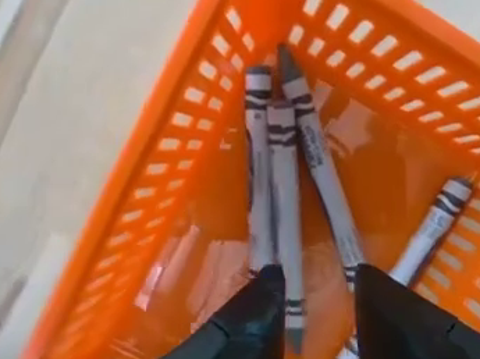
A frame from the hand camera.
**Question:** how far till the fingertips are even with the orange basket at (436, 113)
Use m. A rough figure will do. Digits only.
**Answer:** 0.04

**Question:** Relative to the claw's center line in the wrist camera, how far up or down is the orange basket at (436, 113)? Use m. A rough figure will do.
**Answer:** 0.04 up

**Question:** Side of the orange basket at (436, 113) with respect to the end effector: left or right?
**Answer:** right

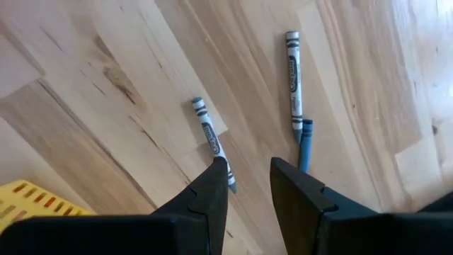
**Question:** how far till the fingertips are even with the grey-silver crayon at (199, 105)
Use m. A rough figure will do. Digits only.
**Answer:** 0.07

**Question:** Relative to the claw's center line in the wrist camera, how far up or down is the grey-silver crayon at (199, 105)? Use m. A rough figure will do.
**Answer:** 0.01 up

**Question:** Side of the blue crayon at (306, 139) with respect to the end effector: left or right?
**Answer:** right

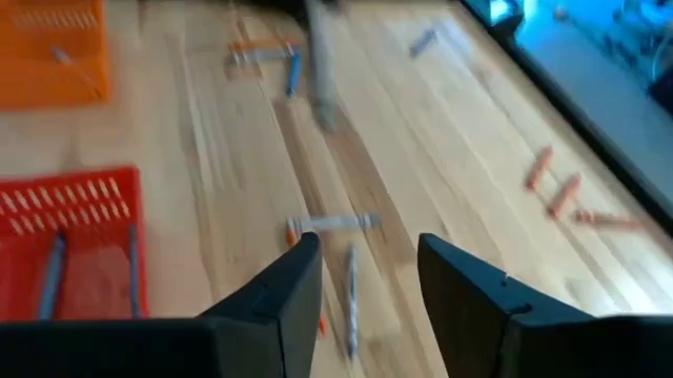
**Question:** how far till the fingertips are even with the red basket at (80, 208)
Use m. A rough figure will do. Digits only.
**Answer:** 0.14

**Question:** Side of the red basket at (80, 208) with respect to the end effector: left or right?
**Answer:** left

